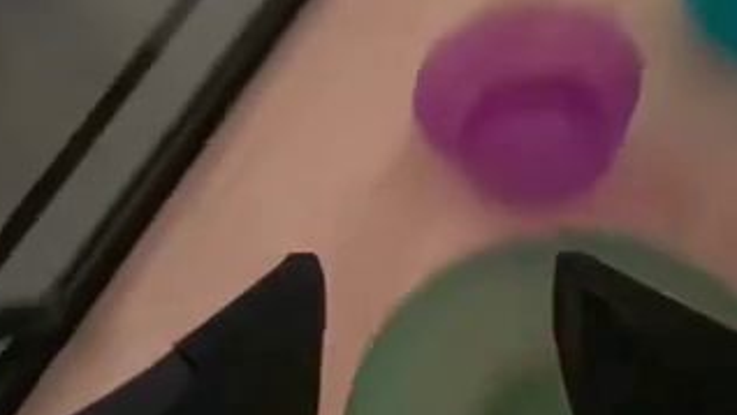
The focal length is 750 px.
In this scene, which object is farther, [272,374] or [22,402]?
[22,402]

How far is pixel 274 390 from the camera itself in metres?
0.074

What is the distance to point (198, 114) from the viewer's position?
491mm

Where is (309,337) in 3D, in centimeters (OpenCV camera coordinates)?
(-0.7, 1.5, 9.0)

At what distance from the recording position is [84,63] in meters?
1.761

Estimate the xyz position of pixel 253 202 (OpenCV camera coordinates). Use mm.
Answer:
(-70, -3, 461)

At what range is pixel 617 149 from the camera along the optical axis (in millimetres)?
397

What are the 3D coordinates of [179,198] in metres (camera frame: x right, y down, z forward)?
(-0.120, -0.006, 0.480)

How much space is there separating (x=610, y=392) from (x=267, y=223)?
0.373 meters

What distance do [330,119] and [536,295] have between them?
0.208 m

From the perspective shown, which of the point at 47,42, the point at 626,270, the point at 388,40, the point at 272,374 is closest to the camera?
the point at 272,374

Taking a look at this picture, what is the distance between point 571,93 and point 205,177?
23.3cm

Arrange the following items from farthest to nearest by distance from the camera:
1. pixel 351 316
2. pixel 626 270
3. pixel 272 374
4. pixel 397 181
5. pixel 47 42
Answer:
pixel 47 42
pixel 397 181
pixel 351 316
pixel 626 270
pixel 272 374

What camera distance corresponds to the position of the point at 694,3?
1.361 ft

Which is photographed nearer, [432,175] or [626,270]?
[626,270]

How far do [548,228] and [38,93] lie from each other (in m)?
1.644

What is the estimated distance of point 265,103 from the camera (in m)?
0.501

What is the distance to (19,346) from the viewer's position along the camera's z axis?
0.438m

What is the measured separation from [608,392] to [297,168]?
386mm

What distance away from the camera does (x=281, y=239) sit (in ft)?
1.447

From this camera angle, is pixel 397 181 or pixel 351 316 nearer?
pixel 351 316

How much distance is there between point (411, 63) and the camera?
479 millimetres

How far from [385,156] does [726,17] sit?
0.685 ft
